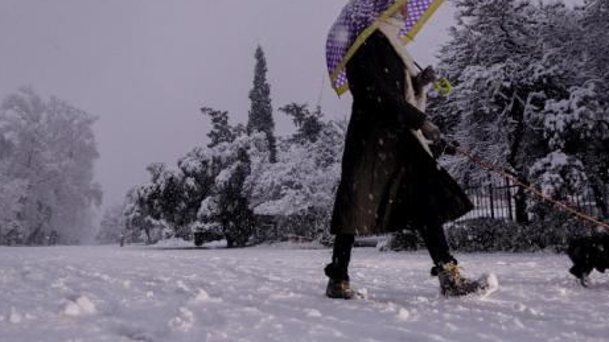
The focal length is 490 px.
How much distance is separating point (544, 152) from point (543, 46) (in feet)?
8.05

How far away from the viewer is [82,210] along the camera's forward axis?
126 feet

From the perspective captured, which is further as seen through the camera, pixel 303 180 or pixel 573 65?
pixel 303 180

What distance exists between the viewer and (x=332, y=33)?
3.88 metres

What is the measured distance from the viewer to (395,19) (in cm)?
371

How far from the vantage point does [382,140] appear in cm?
340

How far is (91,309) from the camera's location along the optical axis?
2754 millimetres

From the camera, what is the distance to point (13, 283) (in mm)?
4274

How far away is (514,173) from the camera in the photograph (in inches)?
452

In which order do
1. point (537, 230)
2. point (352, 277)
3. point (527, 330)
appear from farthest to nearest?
point (537, 230) > point (352, 277) > point (527, 330)

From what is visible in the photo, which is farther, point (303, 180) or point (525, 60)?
point (303, 180)

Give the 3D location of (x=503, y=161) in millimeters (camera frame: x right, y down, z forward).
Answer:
(4804, -219, 12275)

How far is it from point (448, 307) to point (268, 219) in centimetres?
1619

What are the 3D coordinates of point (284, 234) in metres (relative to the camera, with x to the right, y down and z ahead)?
(-0.79, 2.38, 18.28)

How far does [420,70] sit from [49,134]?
37.1 meters

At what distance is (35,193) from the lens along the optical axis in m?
32.9

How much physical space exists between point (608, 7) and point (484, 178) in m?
5.17

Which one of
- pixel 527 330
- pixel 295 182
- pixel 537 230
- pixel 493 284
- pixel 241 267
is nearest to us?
pixel 527 330

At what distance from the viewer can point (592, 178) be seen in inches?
415

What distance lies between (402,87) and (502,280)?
2156mm

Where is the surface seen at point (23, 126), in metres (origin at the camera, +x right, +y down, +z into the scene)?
(-20.25, -3.22, 33.70)

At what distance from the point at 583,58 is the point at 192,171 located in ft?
40.2

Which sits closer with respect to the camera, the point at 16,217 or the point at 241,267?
the point at 241,267
